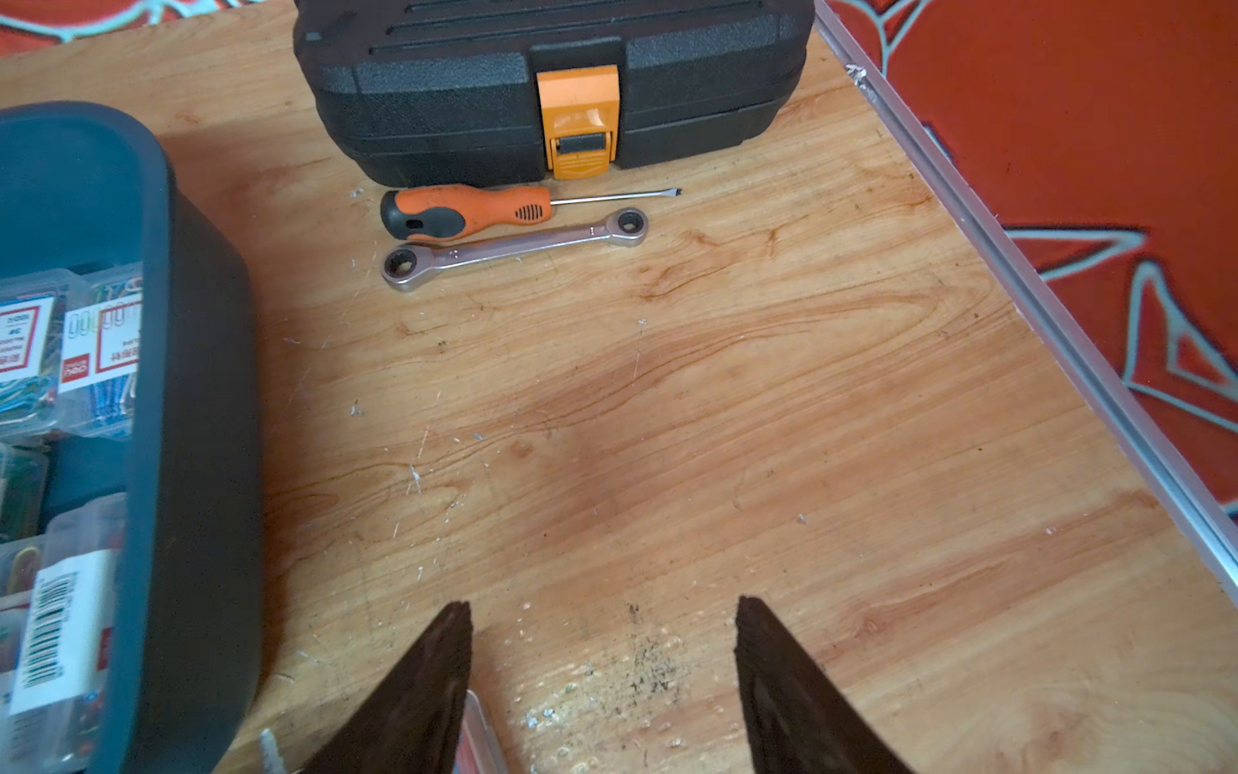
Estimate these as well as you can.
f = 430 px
the orange latch at pixel (578, 95) z distance from camera: 19.7 cm
distant one of the black case at pixel (423, 71), the screwdriver at pixel (440, 213): the screwdriver
width of the orange latch at pixel (578, 95) in scene: 3.6 cm
